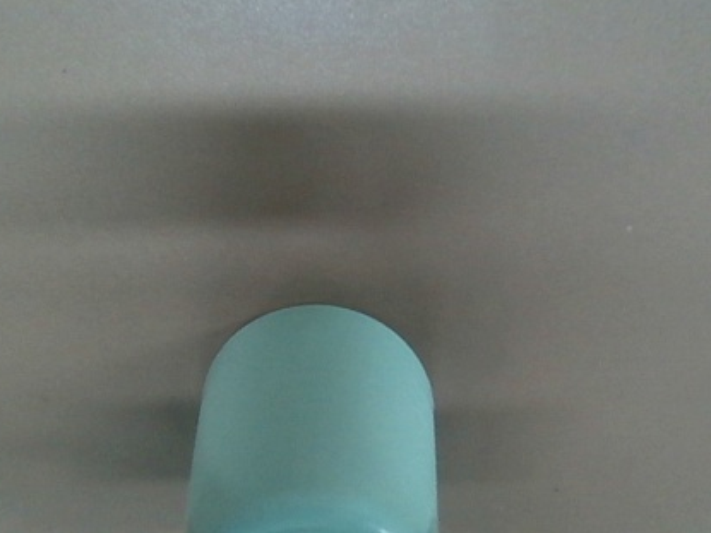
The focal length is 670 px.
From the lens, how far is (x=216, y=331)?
20.2 centimetres

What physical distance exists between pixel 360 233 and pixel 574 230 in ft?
0.208

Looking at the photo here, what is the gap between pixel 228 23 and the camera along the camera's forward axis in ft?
0.579

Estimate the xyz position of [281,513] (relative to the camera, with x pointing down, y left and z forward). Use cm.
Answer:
(4.8, 1.4, 12.6)

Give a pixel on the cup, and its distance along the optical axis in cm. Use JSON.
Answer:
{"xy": [310, 470], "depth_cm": 13.4}

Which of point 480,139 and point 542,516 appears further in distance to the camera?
point 542,516

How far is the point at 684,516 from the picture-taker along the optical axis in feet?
0.754

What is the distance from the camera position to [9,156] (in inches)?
7.26

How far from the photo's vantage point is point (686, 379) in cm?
21.3

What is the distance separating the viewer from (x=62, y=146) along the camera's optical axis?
0.604 feet

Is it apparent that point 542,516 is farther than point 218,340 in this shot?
Yes

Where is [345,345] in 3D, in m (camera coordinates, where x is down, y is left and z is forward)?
(0.022, 0.003, 0.186)

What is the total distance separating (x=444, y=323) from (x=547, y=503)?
0.261 ft

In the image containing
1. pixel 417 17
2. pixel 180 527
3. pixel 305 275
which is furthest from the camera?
pixel 180 527

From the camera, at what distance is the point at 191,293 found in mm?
198

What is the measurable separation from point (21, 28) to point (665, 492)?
0.808 feet

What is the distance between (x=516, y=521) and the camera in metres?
0.228

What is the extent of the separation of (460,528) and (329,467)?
0.372 feet
